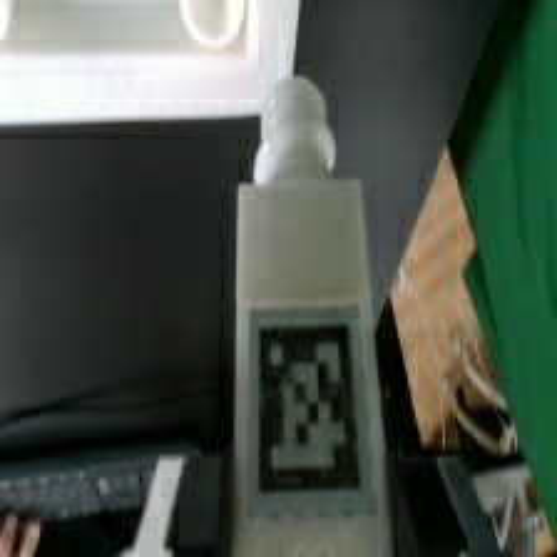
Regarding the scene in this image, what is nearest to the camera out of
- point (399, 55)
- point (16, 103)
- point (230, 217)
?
point (16, 103)

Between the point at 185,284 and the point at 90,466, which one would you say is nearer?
the point at 185,284

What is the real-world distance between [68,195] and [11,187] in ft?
0.12

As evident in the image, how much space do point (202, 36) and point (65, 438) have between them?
0.39 meters

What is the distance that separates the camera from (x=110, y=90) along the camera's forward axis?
22.2cm

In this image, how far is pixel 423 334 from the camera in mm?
1619

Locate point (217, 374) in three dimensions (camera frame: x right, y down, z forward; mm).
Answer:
(-75, 65, 454)

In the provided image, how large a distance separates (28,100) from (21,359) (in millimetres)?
222

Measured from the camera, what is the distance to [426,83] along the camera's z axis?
290 mm

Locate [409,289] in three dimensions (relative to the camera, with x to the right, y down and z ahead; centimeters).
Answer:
(46.5, 3.2, 144.6)

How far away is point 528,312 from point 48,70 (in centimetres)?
43.2

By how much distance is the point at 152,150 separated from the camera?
0.28 m

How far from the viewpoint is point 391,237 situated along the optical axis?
37.7 cm

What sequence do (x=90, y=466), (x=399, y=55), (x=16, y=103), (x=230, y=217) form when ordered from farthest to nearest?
(x=90, y=466), (x=230, y=217), (x=399, y=55), (x=16, y=103)

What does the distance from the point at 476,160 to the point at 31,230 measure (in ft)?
1.45

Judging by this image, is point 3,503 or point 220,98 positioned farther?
point 3,503

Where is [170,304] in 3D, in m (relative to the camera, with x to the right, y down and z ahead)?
(-0.107, 0.016, 0.375)

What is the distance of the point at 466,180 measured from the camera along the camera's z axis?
0.47 m

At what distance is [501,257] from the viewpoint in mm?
430

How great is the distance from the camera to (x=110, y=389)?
1.423ft

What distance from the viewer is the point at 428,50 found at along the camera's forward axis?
0.906ft

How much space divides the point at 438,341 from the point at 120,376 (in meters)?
1.53

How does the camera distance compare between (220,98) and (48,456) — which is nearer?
(220,98)
